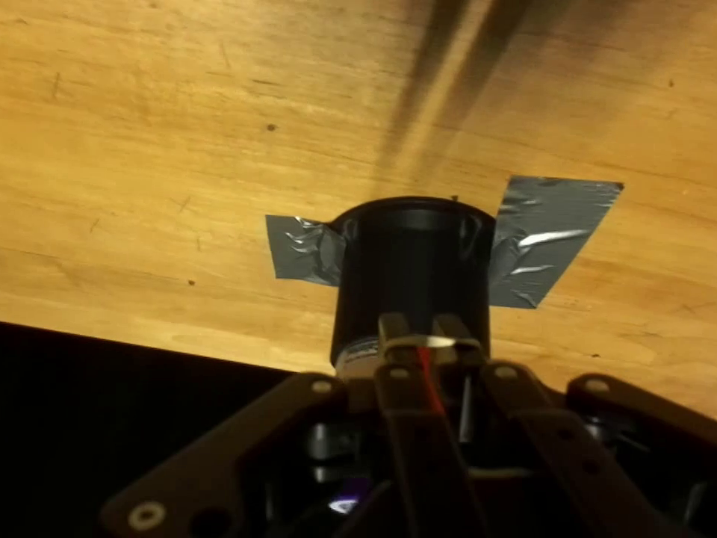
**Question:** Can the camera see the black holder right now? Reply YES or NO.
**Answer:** YES.

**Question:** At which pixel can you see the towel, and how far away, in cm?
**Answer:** No towel in this image.

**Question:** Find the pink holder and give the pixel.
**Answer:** Not in view.

